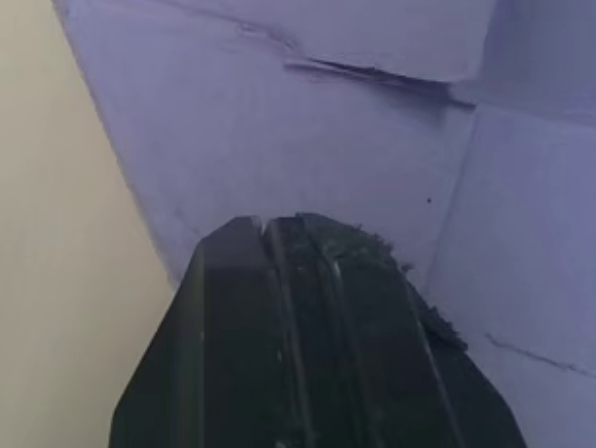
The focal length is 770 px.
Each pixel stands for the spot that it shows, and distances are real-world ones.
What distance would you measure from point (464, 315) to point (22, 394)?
5.5 cm

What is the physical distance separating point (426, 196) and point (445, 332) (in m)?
0.032

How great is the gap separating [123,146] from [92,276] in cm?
1.9

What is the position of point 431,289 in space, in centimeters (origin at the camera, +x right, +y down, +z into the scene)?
(1.6, 0.8, 9.7)

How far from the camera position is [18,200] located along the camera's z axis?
10.9 cm

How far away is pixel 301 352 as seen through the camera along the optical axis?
6.5 cm

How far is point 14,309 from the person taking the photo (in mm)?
99

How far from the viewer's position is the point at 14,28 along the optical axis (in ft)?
0.412

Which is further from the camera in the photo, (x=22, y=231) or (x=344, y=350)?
(x=22, y=231)

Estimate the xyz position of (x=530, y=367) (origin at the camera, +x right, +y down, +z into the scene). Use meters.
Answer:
(0.027, 0.016, 0.092)

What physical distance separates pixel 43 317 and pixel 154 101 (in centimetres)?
3.4

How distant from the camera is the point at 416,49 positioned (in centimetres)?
11.1

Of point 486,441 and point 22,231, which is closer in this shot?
point 486,441

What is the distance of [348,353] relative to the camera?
0.065 meters

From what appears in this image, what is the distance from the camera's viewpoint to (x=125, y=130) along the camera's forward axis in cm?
10.6

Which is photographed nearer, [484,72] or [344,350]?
[344,350]

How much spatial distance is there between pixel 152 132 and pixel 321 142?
23mm

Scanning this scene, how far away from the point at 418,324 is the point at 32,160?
6.9 centimetres

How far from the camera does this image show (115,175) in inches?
4.42

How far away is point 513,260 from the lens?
9.8 cm

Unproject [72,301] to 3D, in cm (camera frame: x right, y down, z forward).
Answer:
(-3.0, 1.0, 10.1)
